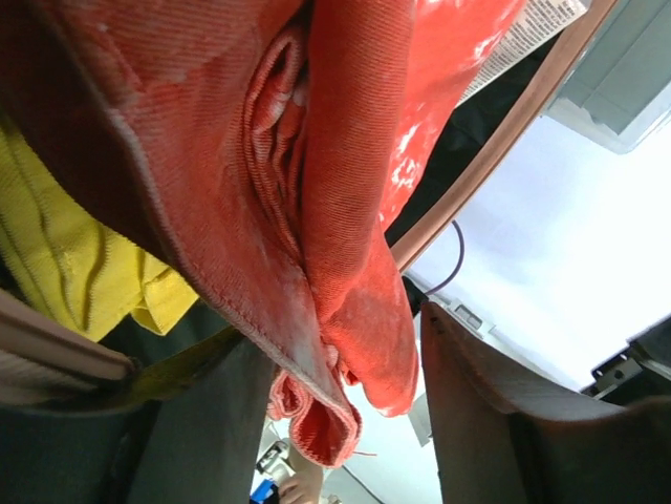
[request] Is the gripper's aim off the yellow garment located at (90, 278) by no more than 2 inches?
[A] Yes [B] No
[reply] B
[request] how far r the fingers from the red cloth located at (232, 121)
Round it.
[reply] 3 inches.
